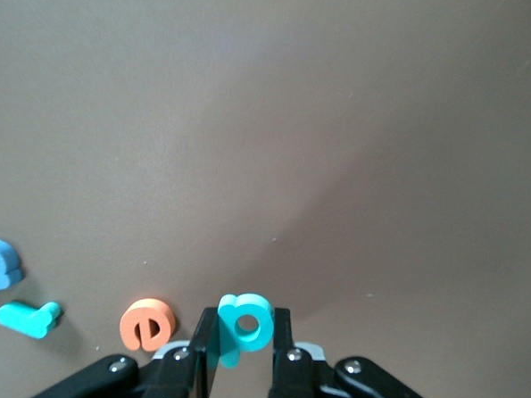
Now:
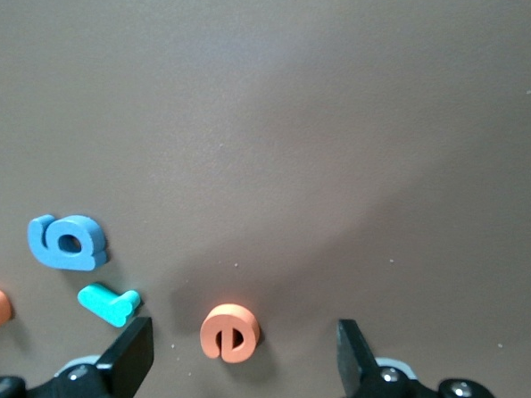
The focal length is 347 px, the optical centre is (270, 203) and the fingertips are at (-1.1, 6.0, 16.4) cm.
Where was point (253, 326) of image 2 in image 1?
[167, 313]
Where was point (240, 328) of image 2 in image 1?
[155, 318]
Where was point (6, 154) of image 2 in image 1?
out of view
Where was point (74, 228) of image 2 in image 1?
out of view
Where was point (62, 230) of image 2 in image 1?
out of view
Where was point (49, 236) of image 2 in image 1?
out of view
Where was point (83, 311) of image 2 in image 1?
[2, 330]
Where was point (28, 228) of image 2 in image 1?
out of view
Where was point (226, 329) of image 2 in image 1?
[142, 321]
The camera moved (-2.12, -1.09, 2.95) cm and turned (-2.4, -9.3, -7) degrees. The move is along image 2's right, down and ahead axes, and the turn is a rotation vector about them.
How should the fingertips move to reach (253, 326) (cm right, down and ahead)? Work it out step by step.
Match in image 1: (167, 313)
Lens distortion: small
With the camera's turn undone = (167, 313) rotated by (2.4, 9.3, 7) degrees = (216, 284)
Shift in y = 284 - 326 = -42 px
Pixels from centre = 284 - 203 = 81 px
Depth = (focal length · move down - pixels from centre · move ahead) / shift = (347 · (-1.09) - 81 · 2.95) / (-42) = (-378.23 - 238.95) / (-42) = -617.18 / (-42) = 14.7 cm
Right of the camera = (x - centre x) · depth / focal length = (253 - 270) · 14.7 / 347 = -0.7 cm
Down from the camera = (y - centre y) · depth / focal length = (326 - 203) · 14.7 / 347 = 5.2 cm
From the fingertips = (right, down, depth) - fingertips = (-0.7, 5.2, 14.7) - (-1.1, 6.0, 16.4) = (0.4, -0.8, -1.7) cm
Between the fingers? yes
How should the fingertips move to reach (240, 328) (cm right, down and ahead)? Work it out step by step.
Match in image 1: (155, 318)
Lens distortion: small
With the camera's turn undone = (155, 318) rotated by (2.4, 9.3, 7) degrees = (204, 287)
Shift in y = 287 - 328 = -41 px
Pixels from centre = 287 - 203 = 84 px
Depth = (focal length · move down - pixels from centre · move ahead) / shift = (347 · (-1.09) - 84 · 2.95) / (-41) = (-378.23 - 247.8) / (-41) = -626.03 / (-41) = 15.3 cm
Right of the camera = (x - centre x) · depth / focal length = (240 - 270) · 15.3 / 347 = -1.3 cm
Down from the camera = (y - centre y) · depth / focal length = (328 - 203) · 15.3 / 347 = 5.5 cm
From the fingertips = (right, down, depth) - fingertips = (-1.3, 5.5, 15.3) - (-1.1, 6.0, 16.4) = (-0.2, -0.5, -1.1) cm
Between the fingers? yes
